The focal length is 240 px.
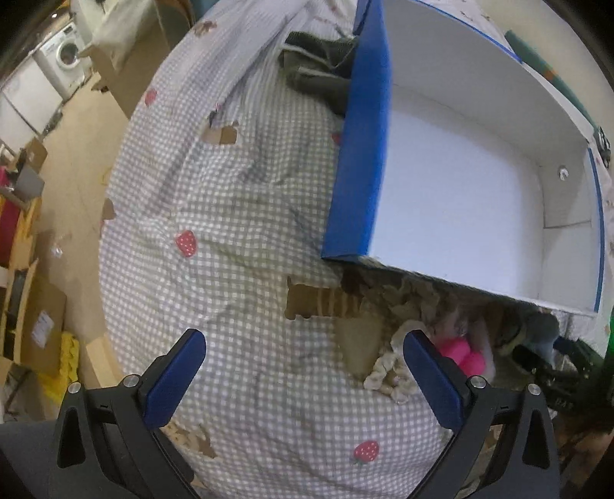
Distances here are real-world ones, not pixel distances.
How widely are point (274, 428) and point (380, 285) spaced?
14.1cm

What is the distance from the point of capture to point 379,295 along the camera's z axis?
187 mm

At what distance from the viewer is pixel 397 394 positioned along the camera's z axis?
0.157m

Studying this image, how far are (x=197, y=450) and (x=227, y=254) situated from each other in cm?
17.3

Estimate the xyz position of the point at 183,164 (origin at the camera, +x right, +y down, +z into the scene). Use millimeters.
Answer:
(-124, -99, 205)

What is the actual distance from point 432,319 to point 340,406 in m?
0.108

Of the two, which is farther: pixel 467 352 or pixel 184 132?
pixel 184 132

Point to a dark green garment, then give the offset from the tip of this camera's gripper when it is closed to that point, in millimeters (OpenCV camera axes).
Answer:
(317, 70), offset (17, -276, 96)

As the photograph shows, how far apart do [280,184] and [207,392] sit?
19.2 cm

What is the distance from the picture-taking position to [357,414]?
0.147 m

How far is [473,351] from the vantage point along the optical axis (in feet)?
0.557

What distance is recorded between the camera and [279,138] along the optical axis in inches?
8.88

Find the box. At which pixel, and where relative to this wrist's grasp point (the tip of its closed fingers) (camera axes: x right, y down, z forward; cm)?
[461, 200], offset (16.9, -10.0, 7.8)

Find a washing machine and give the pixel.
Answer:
(66, 57)

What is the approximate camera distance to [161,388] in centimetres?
6.3

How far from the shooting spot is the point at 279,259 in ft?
0.602

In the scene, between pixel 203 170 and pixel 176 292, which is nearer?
pixel 176 292

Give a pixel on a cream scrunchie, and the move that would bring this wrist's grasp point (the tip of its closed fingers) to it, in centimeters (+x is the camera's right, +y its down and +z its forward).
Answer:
[392, 369], offset (6.6, 4.7, 2.6)

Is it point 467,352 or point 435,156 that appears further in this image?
point 435,156

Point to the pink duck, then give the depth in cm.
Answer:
[461, 352], 15.5 cm

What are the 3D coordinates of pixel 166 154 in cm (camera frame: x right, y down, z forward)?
(-14.6, -11.3, 20.2)

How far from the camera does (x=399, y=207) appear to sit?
8.11 inches
